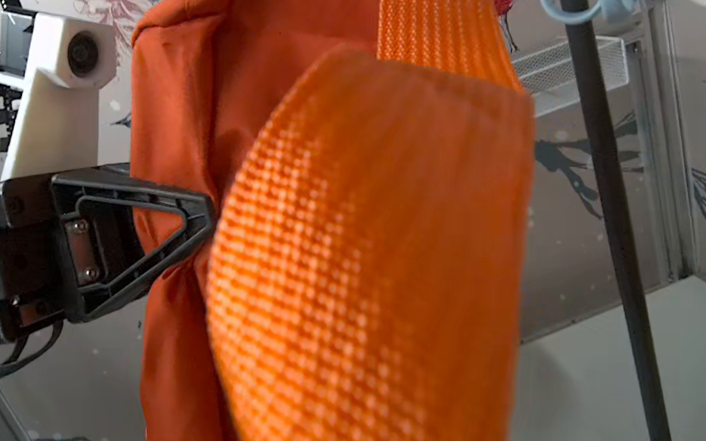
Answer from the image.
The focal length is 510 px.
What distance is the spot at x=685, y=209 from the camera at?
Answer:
approximately 0.776m
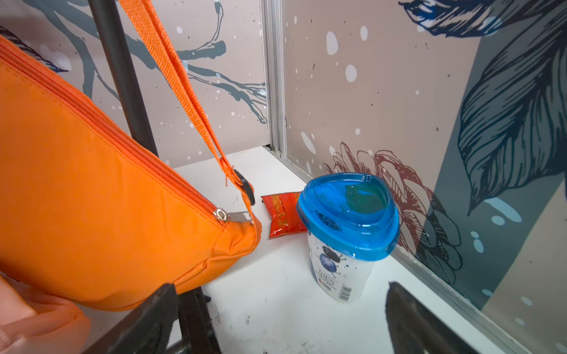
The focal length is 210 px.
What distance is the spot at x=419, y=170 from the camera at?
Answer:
approximately 0.275m
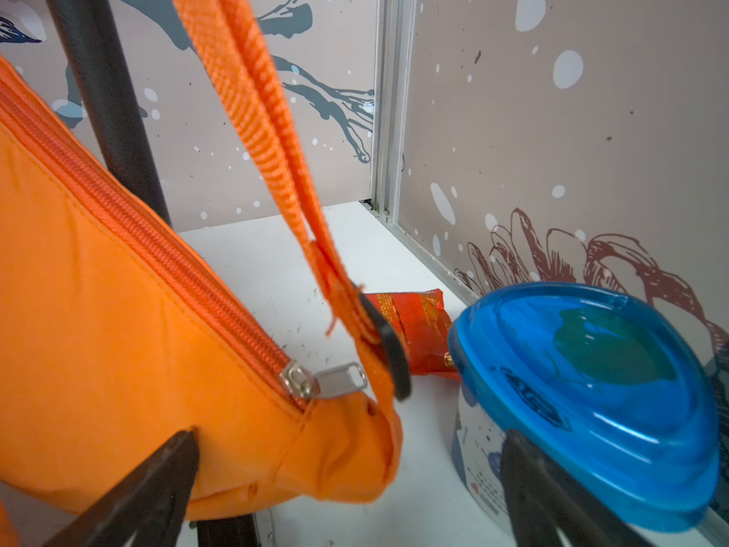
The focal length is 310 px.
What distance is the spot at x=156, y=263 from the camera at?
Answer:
approximately 0.100m
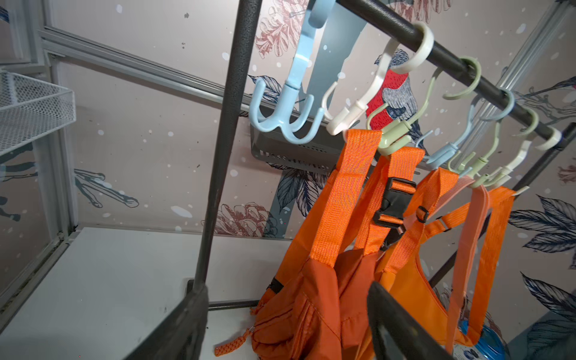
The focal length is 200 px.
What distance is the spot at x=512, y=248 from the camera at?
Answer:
approximately 0.605m
